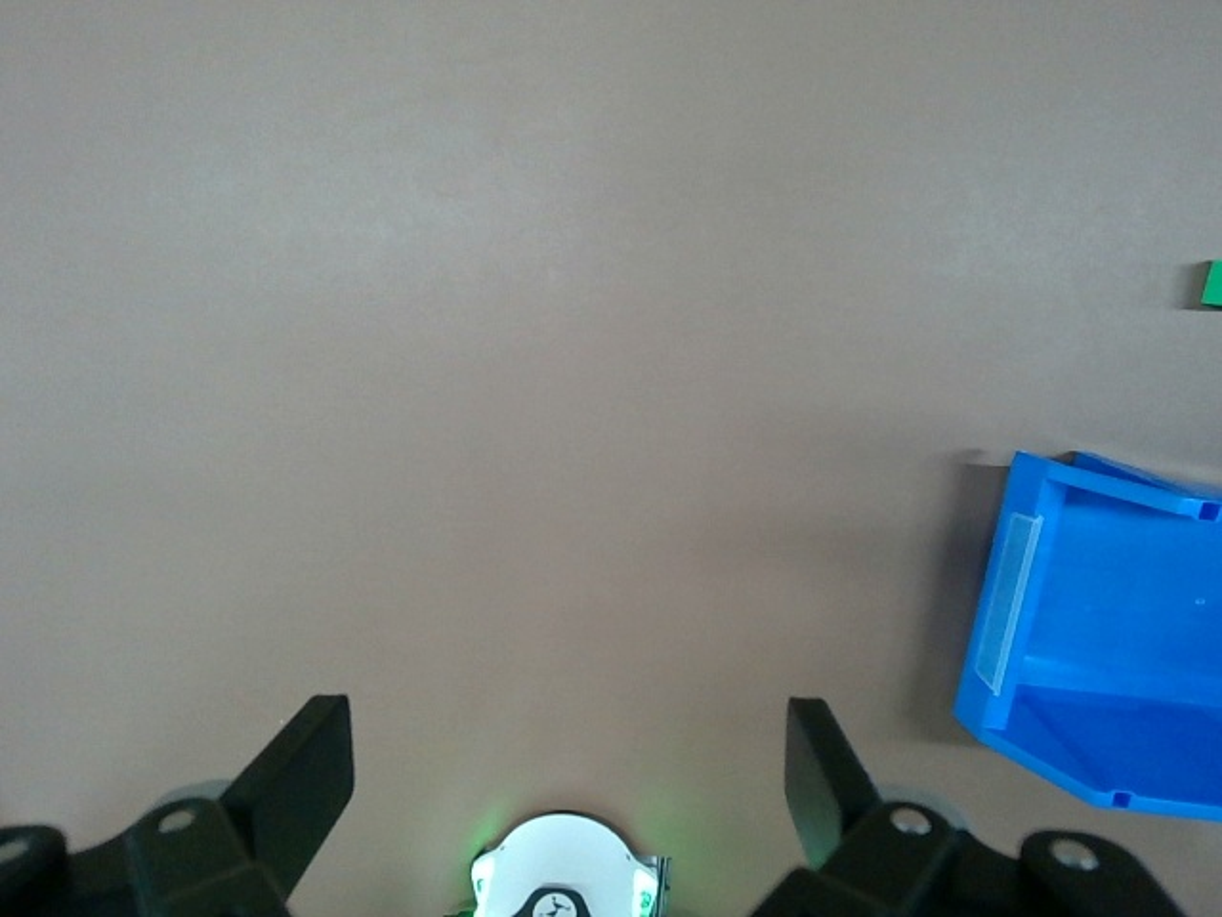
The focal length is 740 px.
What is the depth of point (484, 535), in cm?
67.5
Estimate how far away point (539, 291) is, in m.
0.627
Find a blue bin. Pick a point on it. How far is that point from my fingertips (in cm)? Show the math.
Where the fingertips would meet: pixel (570, 746), depth ≈ 16.4 cm
Blue bin: pixel (1093, 673), depth ≈ 66.8 cm
Forward = object depth − fingertip depth = 66.8 − 16.4 = 50.4 cm
Right of the fingertips ≈ 44.4 cm
Down from the fingertips ≈ 12.6 cm
Total distance = √(forward² + right² + down²) = √(50.4² + 44.4² + 12.6²) = 68.3 cm
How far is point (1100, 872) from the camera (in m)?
0.092
